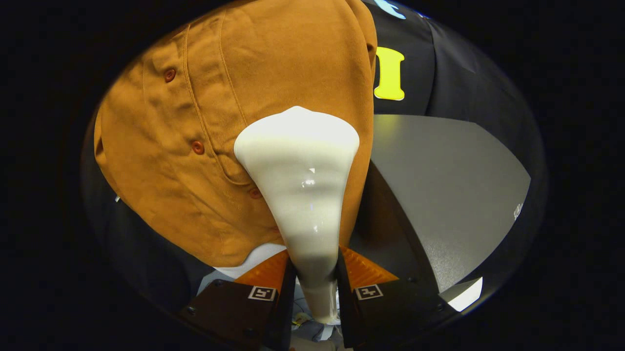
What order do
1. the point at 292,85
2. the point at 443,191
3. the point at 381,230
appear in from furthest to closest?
the point at 381,230, the point at 443,191, the point at 292,85

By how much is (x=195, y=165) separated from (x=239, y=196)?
6.3 centimetres

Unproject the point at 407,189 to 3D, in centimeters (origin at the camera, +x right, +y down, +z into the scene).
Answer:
(8.5, 0.8, 13.1)

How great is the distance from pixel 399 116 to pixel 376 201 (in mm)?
218

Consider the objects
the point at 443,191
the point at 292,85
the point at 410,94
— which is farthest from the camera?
the point at 410,94

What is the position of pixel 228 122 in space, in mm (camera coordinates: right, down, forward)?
(-73, -58, 110)

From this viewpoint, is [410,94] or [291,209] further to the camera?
[410,94]

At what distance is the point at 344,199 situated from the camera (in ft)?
0.58

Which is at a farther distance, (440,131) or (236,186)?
(440,131)

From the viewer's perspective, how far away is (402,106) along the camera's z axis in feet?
1.99

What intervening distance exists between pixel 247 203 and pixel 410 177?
178 millimetres

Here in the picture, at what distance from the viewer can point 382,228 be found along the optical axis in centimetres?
15.7

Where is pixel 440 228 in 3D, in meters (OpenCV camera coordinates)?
(0.101, 0.043, 0.095)

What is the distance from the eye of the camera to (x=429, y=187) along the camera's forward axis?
0.13 meters

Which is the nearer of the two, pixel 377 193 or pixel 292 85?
pixel 292 85

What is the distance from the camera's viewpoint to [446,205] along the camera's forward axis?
0.365 ft

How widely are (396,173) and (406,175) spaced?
0.039ft

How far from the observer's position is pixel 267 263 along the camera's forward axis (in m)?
0.10

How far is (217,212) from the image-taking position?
0.17m

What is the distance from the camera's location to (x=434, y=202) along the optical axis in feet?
0.38

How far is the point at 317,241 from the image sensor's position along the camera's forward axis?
10.8 centimetres

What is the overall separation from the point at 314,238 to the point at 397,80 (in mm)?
773

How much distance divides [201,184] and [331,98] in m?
0.16
